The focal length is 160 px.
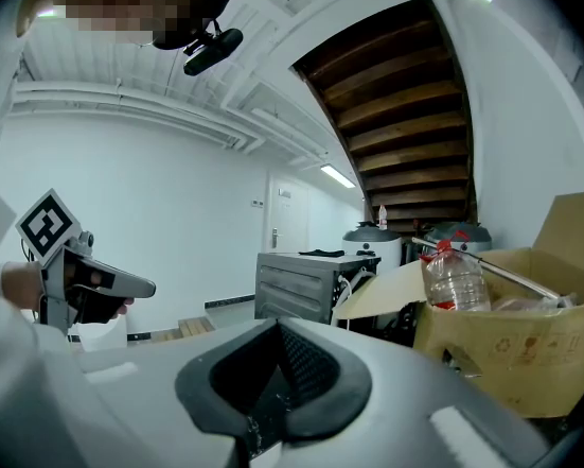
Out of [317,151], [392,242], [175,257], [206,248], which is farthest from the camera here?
[317,151]

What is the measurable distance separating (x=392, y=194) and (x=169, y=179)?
276.1 centimetres

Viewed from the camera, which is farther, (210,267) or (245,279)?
(245,279)

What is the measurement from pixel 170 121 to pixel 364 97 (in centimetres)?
208.3

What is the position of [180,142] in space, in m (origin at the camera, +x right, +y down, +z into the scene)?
(-1.358, -1.151, 1.574)

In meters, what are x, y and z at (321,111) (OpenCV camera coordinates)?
(0.358, -1.380, 1.575)

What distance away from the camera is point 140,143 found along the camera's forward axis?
1.230 metres

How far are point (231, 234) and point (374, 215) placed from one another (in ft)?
6.822

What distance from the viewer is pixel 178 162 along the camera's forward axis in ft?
5.194

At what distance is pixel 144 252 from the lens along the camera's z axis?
1.333m

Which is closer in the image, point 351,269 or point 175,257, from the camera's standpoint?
point 351,269

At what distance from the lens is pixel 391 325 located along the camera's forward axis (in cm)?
78.1

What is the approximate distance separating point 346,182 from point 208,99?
2.892 meters

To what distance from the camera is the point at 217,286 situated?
196.2cm

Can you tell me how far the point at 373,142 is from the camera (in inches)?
56.48

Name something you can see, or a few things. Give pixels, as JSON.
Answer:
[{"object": "open cardboard box", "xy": [531, 339]}, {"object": "large clear plastic bottle", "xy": [454, 276]}]

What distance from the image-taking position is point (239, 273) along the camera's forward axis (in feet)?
7.222

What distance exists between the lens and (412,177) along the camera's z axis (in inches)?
60.85
